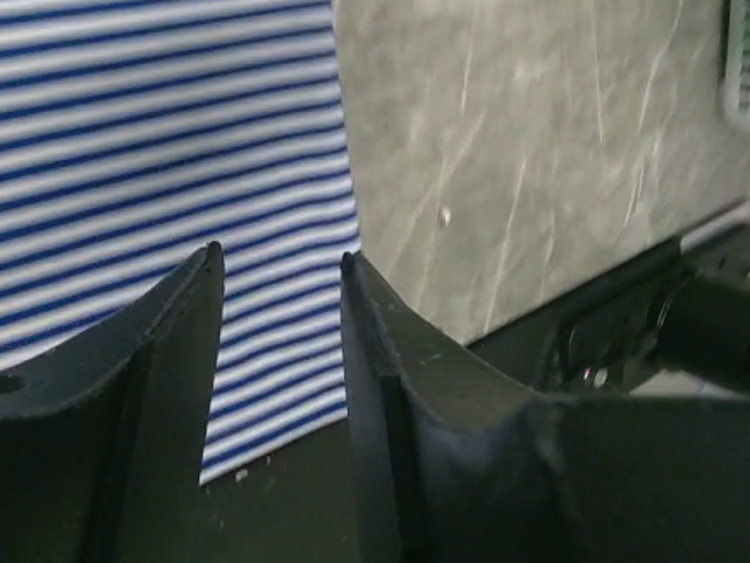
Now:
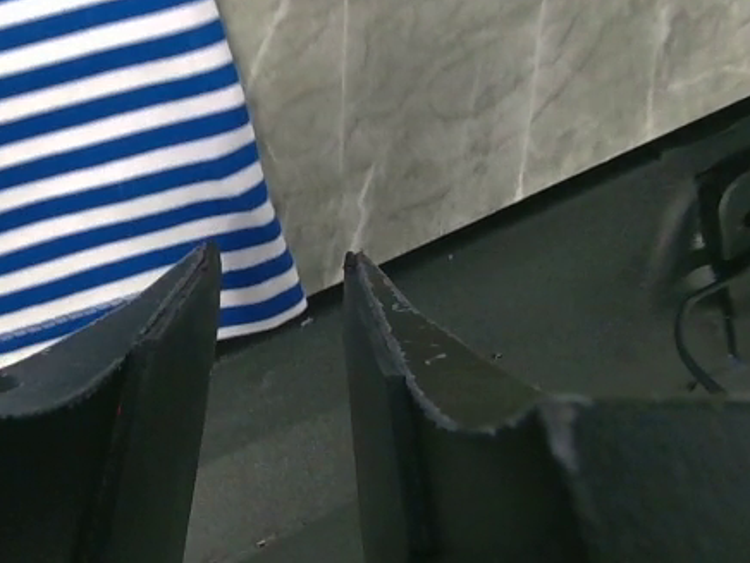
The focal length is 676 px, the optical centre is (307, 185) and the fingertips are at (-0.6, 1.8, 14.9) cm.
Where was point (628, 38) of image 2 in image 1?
[536, 253]
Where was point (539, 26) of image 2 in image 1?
[504, 247]
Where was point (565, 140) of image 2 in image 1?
[508, 302]
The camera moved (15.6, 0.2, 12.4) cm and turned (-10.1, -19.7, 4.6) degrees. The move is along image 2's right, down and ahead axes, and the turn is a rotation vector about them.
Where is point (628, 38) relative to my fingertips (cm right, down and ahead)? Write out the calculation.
Same point in image 1: (536, 253)
Lens distortion: small
Corrected for the turn = (536, 253) rotated by (10.1, 19.7, -4.6) degrees = (844, 101)
Parallax in x = 844 − 628 = 216 px
Pixels from centre = 844 − 307 = 537 px
Depth = (focal length × move right − pixels from centre × move ahead) / parallax = (676 × 15.6 − 537 × 12.4) / 216 = (10545.6 − 6658.8) / 216 = 3886.8 / 216 = 18.0 cm
Right of the camera ≈ 8.7 cm
Down from the camera ≈ -3.9 cm
From the fingertips = (right, down, depth) − fingertips = (8.7, -3.9, 18.0) − (-0.6, 1.8, 14.9) = (9.3, -5.7, 3.1) cm
Between the fingers? no
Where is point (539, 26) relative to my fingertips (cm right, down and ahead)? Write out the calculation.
Same point in image 1: (504, 247)
Lens distortion: small
Corrected for the turn = (504, 247) rotated by (10.1, 19.7, -4.6) degrees = (798, 97)
Parallax in x = 798 − 539 = 259 px
Pixels from centre = 798 − 307 = 491 px
Depth = (focal length × move right − pixels from centre × move ahead) / parallax = (676 × 15.6 − 491 × 12.4) / 259 = (10545.6 − 6088.4) / 259 = 4457.2 / 259 = 17.2 cm
Right of the camera = (x − centre x) × depth / focal length = (539 − 307) × 17.2 / 676 = 5.9 cm
Down from the camera = (y − centre y) × depth / focal length = (26 − 185) × 17.2 / 676 = -4.0 cm
From the fingertips = (right, down, depth) − fingertips = (5.9, -4.0, 17.2) − (-0.6, 1.8, 14.9) = (6.5, -5.8, 2.3) cm
Between the fingers? no
